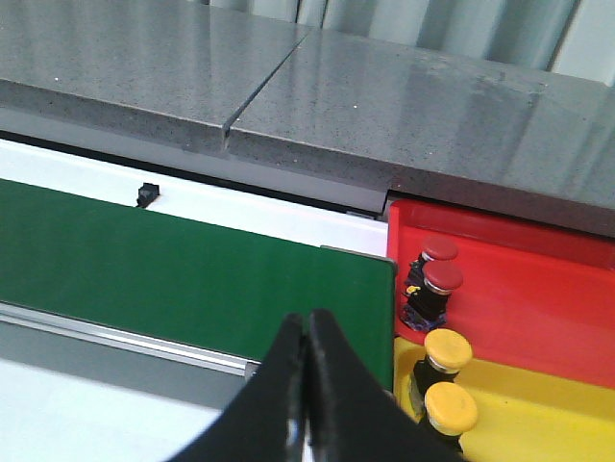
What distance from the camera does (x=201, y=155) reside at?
64.8 cm

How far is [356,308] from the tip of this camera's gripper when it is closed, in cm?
30.0

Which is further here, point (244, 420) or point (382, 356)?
point (382, 356)

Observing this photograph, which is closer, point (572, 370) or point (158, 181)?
point (572, 370)

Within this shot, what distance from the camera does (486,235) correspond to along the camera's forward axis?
24.63 inches

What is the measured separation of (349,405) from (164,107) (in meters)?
0.613

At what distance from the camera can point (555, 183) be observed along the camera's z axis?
60.1cm

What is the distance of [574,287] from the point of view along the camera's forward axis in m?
0.579

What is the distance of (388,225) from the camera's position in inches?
23.26

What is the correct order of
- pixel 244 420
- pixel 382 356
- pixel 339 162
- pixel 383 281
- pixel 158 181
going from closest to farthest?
pixel 244 420, pixel 382 356, pixel 383 281, pixel 339 162, pixel 158 181

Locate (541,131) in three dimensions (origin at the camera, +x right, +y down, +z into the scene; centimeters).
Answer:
(37.0, -13.8, 74.5)

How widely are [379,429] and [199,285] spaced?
35.4 centimetres

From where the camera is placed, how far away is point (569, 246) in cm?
61.1

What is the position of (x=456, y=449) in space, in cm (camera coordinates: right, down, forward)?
(11.0, 16.5, 34.4)

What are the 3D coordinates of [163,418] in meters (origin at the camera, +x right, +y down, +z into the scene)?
(-0.112, 0.158, 0.380)

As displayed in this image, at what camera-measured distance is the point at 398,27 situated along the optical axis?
1116mm

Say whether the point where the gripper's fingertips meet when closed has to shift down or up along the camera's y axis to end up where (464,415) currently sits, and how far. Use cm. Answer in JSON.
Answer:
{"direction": "down", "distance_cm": 10.2}

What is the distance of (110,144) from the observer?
2.195 feet

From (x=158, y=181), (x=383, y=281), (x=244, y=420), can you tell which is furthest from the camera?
(x=158, y=181)

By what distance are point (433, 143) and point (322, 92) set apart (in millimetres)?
209

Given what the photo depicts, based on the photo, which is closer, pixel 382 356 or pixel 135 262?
pixel 382 356

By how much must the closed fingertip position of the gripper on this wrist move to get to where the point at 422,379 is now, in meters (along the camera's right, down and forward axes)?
(0.095, 0.101, 0.280)

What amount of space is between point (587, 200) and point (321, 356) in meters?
0.590

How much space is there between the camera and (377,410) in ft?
0.238

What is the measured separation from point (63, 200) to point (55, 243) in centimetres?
6.8

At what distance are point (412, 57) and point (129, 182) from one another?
66.0cm

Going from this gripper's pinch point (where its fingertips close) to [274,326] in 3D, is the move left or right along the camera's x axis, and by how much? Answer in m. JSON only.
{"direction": "left", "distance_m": 0.027}
